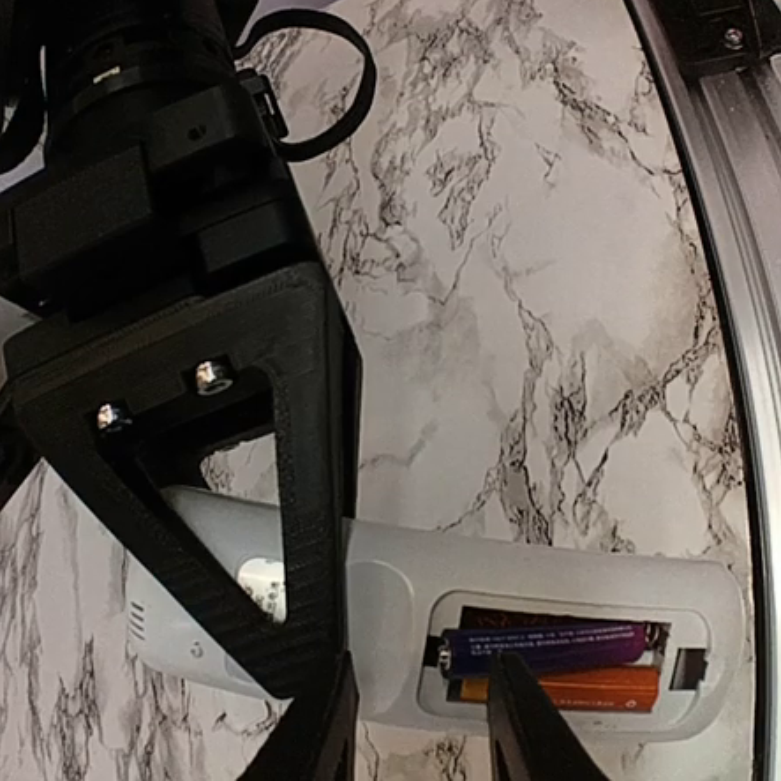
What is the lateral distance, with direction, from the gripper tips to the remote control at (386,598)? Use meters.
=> Should be 0.007 meters to the left.
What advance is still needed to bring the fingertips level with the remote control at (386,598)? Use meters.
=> I'd say 0.020 meters.
